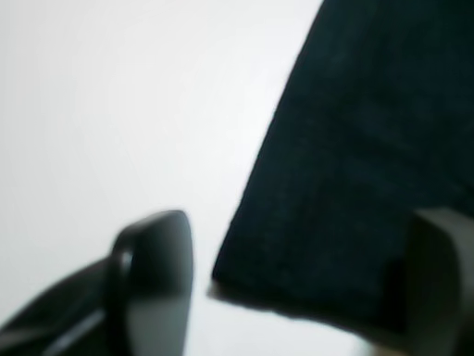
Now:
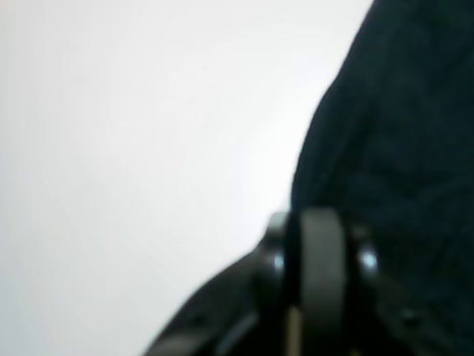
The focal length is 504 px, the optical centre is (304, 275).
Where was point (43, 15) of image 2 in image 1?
out of view
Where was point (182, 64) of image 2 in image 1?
out of view
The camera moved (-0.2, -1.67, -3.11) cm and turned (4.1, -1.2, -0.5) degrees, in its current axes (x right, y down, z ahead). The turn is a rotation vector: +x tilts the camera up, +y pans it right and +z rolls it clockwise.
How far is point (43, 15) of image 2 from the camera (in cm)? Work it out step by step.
Same point in image 1: out of view, so can't triangulate
Estimated depth ≈ 18.7 cm
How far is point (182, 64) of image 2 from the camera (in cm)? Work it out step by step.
Same point in image 1: out of view, so can't triangulate
Estimated depth ≈ 18.1 cm
